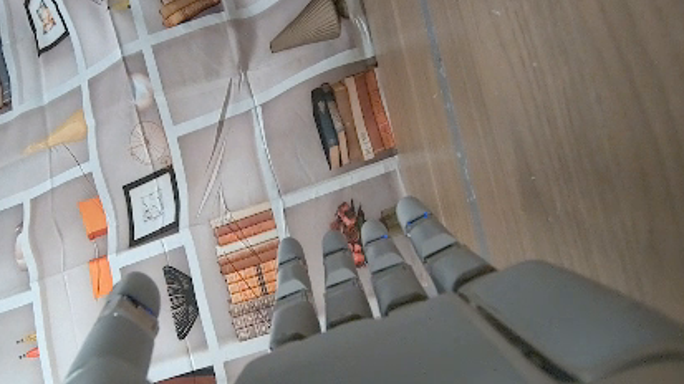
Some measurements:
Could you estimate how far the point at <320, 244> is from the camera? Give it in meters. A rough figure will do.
0.56 m
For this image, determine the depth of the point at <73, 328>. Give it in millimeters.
547 mm
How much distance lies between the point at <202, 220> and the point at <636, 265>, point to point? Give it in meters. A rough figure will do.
0.53 m
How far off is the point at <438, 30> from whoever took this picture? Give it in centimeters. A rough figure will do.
31 cm
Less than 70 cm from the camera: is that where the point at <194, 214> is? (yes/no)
yes
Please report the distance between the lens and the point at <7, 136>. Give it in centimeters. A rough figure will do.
62 cm
